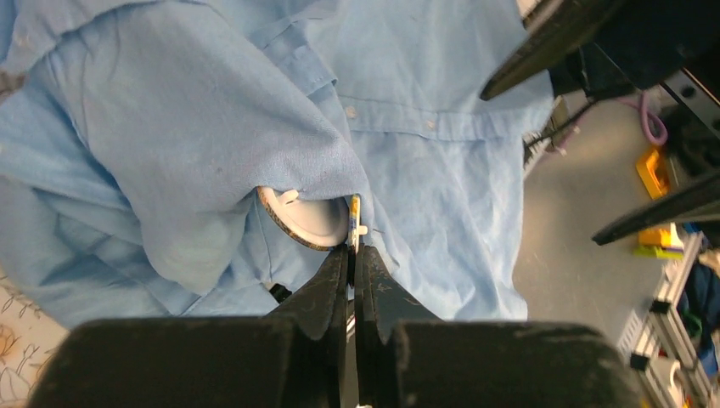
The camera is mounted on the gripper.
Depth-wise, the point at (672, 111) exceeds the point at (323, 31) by 13 in.
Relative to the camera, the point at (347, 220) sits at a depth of 6 in.
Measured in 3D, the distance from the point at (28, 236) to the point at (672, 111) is 32 in.
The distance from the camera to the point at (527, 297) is 18 in.
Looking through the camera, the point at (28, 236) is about 8 in away.
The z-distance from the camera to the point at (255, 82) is 5 in.
